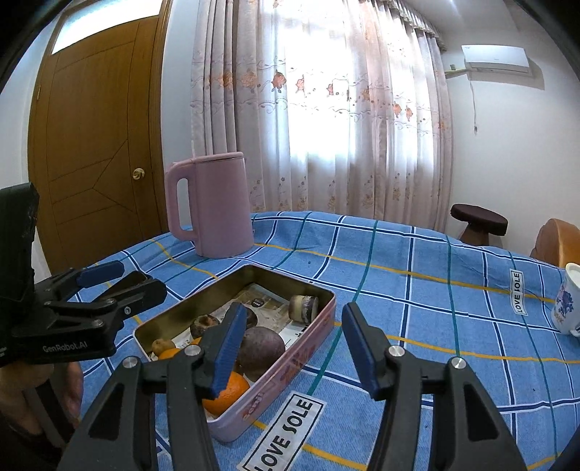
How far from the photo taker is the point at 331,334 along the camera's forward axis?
0.828 ft

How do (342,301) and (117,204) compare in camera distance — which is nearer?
(342,301)

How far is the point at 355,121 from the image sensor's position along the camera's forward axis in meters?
1.216

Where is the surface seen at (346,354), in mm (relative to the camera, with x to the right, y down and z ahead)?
(58, 115, 220)

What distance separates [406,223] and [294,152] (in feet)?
4.013

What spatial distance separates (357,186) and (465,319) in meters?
1.262

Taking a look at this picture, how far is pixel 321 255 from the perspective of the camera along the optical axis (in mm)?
428

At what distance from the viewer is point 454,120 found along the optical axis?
63.47 inches

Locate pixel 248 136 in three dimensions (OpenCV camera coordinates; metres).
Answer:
(-0.213, -0.548, 0.961)

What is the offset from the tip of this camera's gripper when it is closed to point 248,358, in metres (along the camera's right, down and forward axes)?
(-0.041, 0.062, 0.054)

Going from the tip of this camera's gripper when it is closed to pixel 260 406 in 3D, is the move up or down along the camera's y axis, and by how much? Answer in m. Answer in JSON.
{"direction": "down", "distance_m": 0.097}

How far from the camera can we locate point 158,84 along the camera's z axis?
2.356ft

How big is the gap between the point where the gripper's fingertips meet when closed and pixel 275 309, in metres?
0.176

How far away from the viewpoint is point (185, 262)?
0.430 metres

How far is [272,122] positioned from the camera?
39.17 inches

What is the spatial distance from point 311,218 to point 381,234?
160 millimetres

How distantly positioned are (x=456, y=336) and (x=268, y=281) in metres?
0.275

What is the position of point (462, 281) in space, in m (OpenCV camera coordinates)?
(0.296, 0.056, 0.302)

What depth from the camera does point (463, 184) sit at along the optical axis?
1.791 m

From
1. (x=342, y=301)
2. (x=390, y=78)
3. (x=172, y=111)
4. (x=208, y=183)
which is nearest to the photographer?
(x=342, y=301)

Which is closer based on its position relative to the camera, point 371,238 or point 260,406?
point 260,406

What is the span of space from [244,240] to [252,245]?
33 millimetres

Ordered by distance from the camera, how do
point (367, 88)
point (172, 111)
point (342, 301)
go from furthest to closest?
point (367, 88)
point (172, 111)
point (342, 301)

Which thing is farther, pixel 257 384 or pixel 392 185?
pixel 392 185

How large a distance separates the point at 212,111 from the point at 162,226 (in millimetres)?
631

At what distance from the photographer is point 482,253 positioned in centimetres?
29.9

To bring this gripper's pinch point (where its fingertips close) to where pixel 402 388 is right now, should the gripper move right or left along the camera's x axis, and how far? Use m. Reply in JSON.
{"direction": "right", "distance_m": 0.033}
